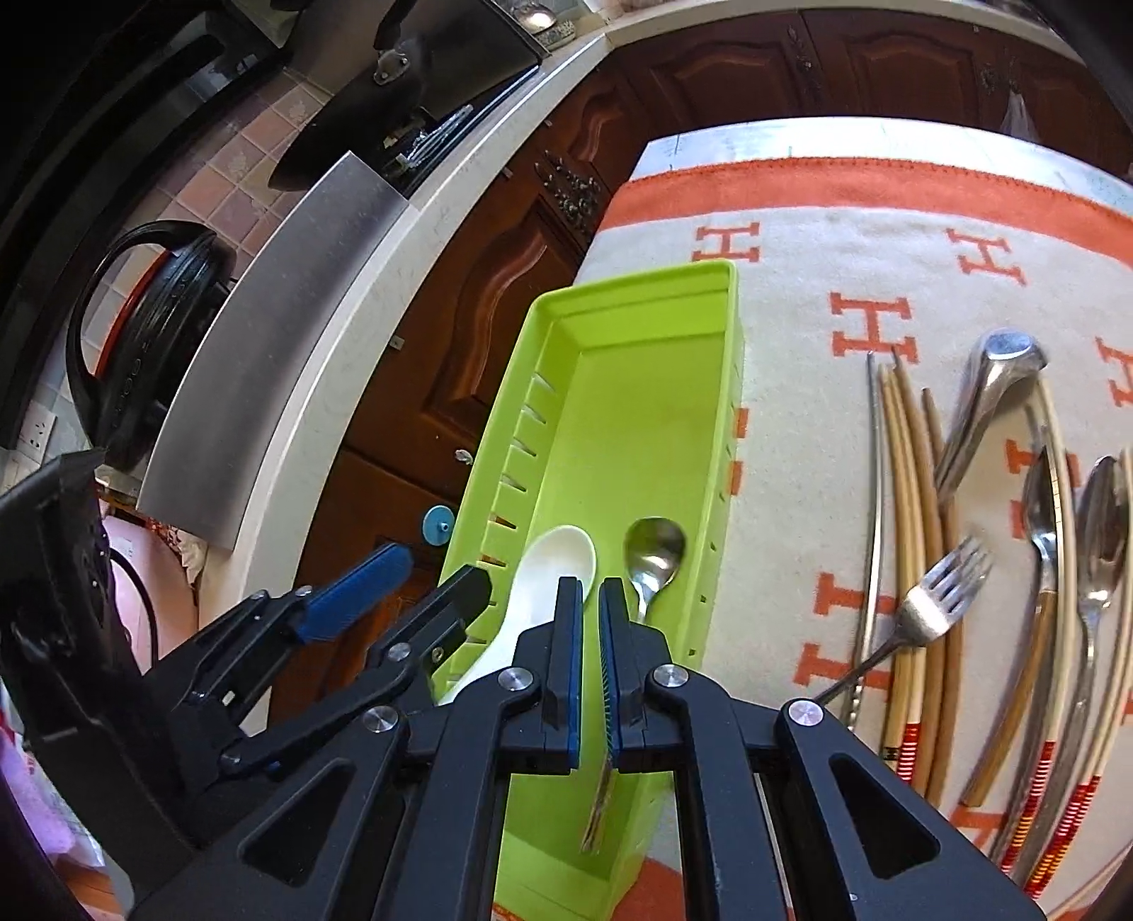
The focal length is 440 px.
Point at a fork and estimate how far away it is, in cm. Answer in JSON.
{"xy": [949, 586], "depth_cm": 11.2}
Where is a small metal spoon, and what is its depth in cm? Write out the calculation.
Location: (655, 542)
Edge pixels: (627, 569), (678, 569)
Apparent size = 678 - 627 = 51 px
Real size: about 2.2 cm
Distance from the camera = focal length * real size / apparent size = 440 * 2.2 / 51 = 19.0 cm
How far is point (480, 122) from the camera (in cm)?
39.3
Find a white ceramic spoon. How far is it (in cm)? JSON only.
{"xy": [564, 551], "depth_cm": 20.9}
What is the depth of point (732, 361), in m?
0.161
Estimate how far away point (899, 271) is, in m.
0.174
